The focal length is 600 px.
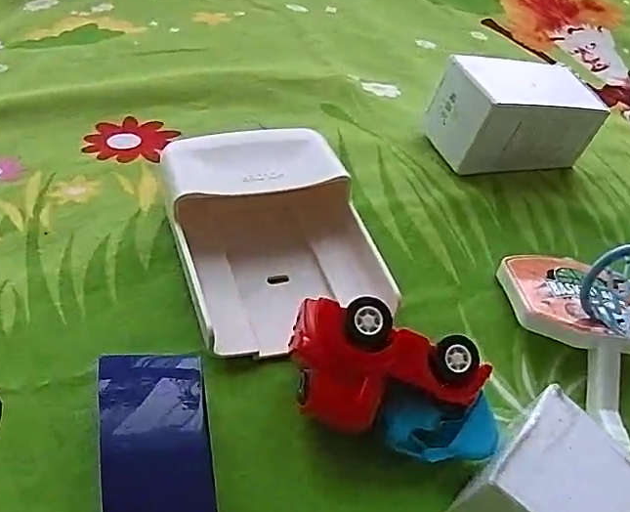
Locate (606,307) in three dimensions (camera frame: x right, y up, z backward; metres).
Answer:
(0.100, -0.012, -0.190)

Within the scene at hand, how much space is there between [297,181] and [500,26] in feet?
0.881

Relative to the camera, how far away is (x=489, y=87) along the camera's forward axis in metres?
0.240

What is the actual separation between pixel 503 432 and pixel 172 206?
0.423 feet

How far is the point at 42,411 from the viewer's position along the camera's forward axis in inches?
6.27

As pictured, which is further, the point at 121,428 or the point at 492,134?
the point at 492,134

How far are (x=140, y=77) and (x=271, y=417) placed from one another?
0.182 metres

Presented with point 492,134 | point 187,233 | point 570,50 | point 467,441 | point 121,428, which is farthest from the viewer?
point 570,50

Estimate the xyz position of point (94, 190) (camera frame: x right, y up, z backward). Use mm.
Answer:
(-83, 28, -220)

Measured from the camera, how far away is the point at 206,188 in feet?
0.638

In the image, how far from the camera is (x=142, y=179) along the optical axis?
0.747 feet

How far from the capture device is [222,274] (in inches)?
7.76

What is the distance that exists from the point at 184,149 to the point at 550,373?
0.499 ft

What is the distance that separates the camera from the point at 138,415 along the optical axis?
0.140 m

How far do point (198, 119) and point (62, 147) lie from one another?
60 millimetres

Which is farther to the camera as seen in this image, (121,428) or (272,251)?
(272,251)

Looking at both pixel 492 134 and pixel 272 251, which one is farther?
pixel 492 134

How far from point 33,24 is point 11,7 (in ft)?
0.099

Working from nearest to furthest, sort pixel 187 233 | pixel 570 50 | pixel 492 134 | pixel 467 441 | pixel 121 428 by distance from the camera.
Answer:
pixel 121 428 → pixel 467 441 → pixel 187 233 → pixel 492 134 → pixel 570 50

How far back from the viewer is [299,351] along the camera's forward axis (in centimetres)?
16.0

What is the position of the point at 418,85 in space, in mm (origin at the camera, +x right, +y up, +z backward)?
(55, 93, -311)

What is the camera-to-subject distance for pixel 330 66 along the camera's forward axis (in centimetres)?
30.6

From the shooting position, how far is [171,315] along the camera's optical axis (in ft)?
0.623
